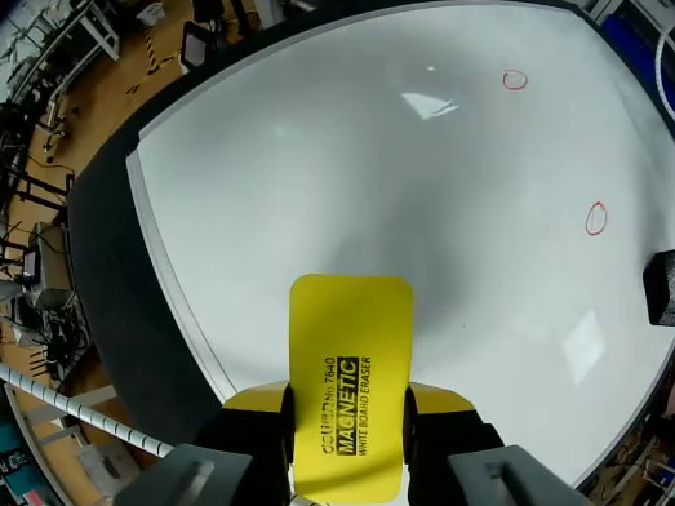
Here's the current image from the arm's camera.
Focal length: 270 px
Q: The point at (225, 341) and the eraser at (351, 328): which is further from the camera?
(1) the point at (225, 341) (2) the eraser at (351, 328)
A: 1
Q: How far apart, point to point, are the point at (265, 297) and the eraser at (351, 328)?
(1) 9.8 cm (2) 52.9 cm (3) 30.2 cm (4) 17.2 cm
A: 1
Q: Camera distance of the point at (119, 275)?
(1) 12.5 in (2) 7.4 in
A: 2
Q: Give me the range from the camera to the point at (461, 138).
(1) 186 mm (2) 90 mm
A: 1
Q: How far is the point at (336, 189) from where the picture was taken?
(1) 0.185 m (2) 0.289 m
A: 1
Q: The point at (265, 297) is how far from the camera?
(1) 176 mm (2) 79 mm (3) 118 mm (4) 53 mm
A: 1
